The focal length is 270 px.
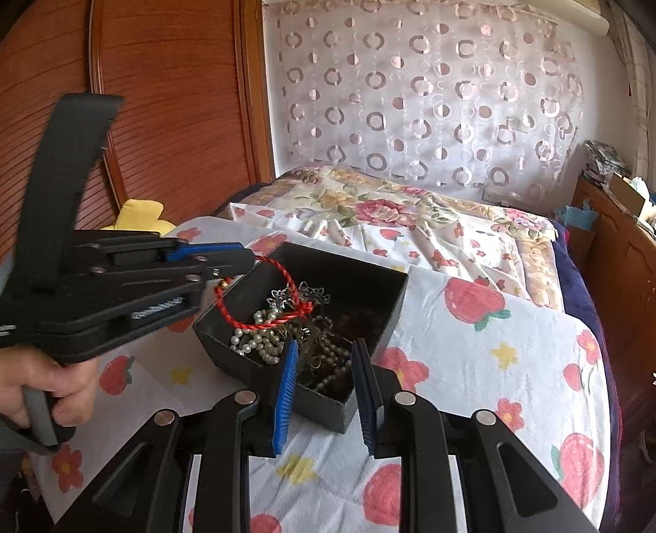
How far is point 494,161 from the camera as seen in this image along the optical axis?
1508 millimetres

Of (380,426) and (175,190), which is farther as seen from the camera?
(175,190)

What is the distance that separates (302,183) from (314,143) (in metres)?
1.009

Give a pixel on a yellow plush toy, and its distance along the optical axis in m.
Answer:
(141, 216), 0.559 m

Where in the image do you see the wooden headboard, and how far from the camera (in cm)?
[174,96], 71.1 cm

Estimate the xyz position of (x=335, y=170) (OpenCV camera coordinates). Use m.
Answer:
(0.041, -0.497, 1.328)

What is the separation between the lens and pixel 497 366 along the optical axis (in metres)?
0.195

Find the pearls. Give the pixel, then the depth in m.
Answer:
(251, 343), 0.210 m

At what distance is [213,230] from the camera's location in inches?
16.28

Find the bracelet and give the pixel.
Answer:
[278, 301]

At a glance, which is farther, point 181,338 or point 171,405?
point 181,338

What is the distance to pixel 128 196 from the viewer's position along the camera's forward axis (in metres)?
0.678

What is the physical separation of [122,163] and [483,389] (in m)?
0.998

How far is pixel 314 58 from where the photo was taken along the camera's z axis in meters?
1.562

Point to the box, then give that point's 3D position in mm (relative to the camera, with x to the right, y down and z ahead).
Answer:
(326, 409), at (-1, 84, 142)

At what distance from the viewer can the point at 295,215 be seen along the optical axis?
0.974 meters

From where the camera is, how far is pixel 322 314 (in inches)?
9.58

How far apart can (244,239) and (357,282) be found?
212 mm

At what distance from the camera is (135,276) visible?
0.100 meters

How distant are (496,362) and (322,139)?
2.075 metres

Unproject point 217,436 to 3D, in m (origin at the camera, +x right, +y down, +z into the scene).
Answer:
(-0.028, 0.043, 0.054)

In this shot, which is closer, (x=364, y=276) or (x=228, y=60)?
(x=364, y=276)
